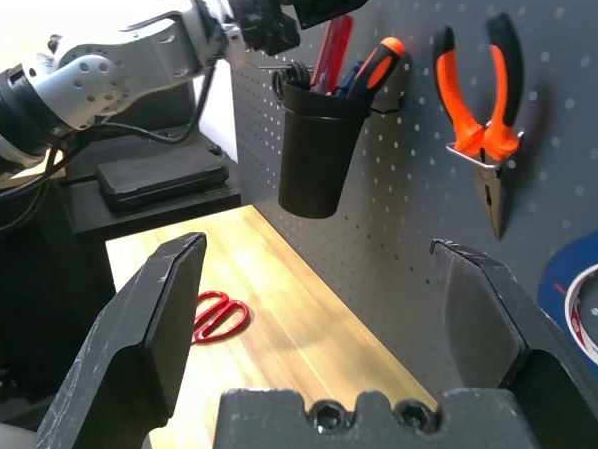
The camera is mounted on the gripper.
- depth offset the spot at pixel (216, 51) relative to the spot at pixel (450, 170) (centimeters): -5.1
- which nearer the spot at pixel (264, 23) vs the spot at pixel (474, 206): spot at pixel (264, 23)
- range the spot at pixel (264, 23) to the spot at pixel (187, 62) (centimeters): 6.2
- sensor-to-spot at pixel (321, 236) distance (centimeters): 58.9
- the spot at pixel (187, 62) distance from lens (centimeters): 28.7
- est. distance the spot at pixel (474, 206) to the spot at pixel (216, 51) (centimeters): 23.5
